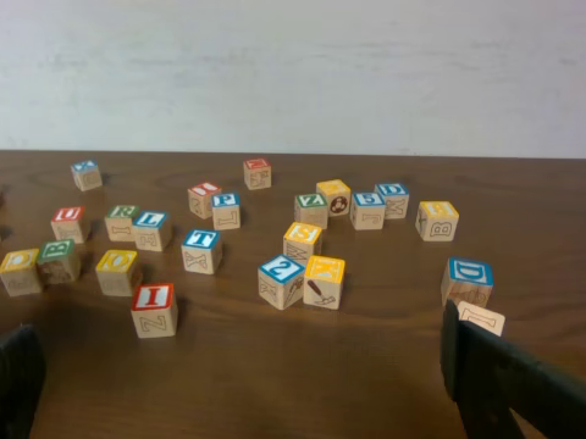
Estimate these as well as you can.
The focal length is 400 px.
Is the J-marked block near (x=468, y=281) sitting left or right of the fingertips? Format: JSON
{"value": "right"}

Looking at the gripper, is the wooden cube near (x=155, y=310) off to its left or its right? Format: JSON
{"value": "left"}

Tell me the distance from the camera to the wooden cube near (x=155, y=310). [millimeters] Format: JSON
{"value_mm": 299}

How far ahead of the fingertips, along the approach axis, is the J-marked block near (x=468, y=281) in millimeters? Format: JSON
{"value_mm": 197}

